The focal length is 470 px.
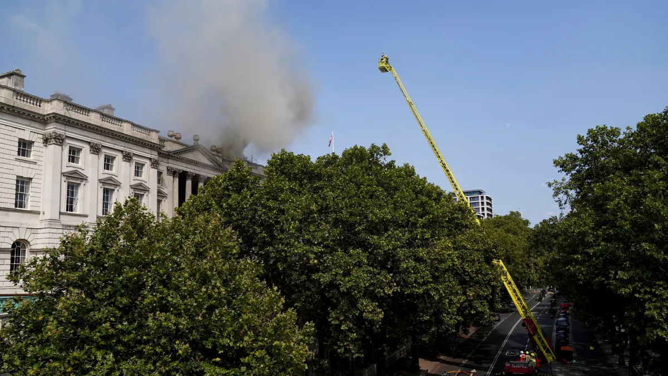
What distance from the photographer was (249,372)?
16.9 meters

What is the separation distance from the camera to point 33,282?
1664 centimetres

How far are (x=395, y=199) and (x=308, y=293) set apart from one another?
325 inches

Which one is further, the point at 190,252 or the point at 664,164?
the point at 664,164

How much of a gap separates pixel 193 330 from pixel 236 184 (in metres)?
15.5

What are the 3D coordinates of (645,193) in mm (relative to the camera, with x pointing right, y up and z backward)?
(17568, -283, -26484)

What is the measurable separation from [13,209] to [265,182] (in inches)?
732

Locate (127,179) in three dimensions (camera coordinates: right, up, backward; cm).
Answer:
(-1831, 79, -4156)

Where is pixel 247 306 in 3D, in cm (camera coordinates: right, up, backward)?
(-334, -459, -1825)

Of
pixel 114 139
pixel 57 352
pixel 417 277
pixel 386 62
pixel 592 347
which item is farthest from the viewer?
pixel 386 62

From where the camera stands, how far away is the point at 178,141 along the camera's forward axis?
4966cm

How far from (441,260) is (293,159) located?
11874 millimetres

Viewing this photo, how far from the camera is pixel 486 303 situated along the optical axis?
34688 mm

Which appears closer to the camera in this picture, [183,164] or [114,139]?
[114,139]

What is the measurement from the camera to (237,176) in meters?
31.0

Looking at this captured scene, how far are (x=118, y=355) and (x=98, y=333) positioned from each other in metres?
1.20

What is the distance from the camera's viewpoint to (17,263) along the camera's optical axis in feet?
110

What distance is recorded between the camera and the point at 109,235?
18031 mm

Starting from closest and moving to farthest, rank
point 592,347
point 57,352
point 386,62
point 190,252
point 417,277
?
point 57,352
point 190,252
point 417,277
point 592,347
point 386,62

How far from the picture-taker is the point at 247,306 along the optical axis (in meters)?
18.2

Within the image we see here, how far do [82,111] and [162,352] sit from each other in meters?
29.2

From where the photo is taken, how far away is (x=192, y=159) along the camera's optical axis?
50094 millimetres

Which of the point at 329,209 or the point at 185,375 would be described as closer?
the point at 185,375
